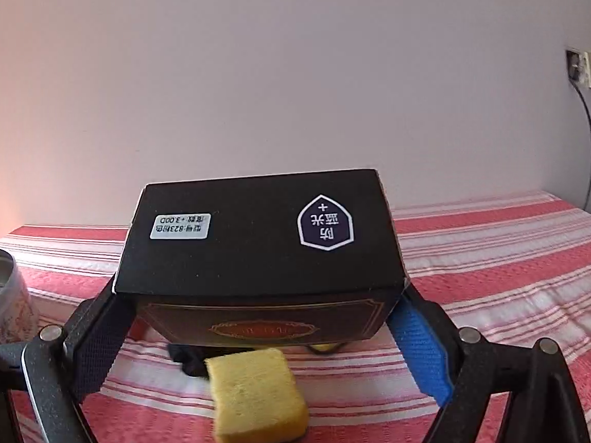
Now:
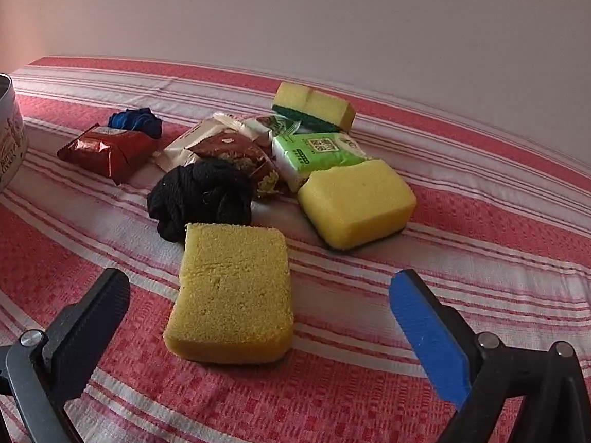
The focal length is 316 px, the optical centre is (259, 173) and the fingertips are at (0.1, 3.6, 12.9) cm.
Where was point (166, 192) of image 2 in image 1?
[179, 341]
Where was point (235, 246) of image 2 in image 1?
[246, 366]
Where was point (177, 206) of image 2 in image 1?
[194, 348]
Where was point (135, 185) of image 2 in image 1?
[150, 340]
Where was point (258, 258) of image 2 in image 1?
[265, 369]
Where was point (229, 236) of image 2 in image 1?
[240, 361]
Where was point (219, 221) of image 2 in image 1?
[229, 352]
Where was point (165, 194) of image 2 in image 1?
[180, 342]
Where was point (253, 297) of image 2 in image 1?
[270, 394]
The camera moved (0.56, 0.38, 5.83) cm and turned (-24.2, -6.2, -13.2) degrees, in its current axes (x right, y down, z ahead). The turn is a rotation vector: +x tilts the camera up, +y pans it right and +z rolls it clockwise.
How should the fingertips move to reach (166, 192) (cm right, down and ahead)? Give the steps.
Match in image 1: (179, 341)
Lens distortion: too large to triangulate
Depth by eye ≈ 17.4 cm
Right of the camera ≈ -5.3 cm
Down from the camera ≈ 1.1 cm
Offset = (right, down, depth) − fingertips = (-5.3, 1.1, 17.4) − (0.1, 3.6, 12.9) = (-5.4, -2.5, 4.5) cm
Between the fingers? no
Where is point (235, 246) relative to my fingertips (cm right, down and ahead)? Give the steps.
Match in image 1: (246, 366)
Lens distortion: too large to triangulate
Depth by eye ≈ 14.1 cm
Right of the camera = (x − centre x) × depth ÷ focal length = (235 − 259) × 14.1 ÷ 316 = -1.1 cm
Down from the camera = (y − centre y) × depth ÷ focal length = (246 − 173) × 14.1 ÷ 316 = 3.3 cm
Offset = (right, down, depth) − fingertips = (-1.1, 3.3, 14.1) − (0.1, 3.6, 12.9) = (-1.2, -0.3, 1.2) cm
Between the fingers? maybe
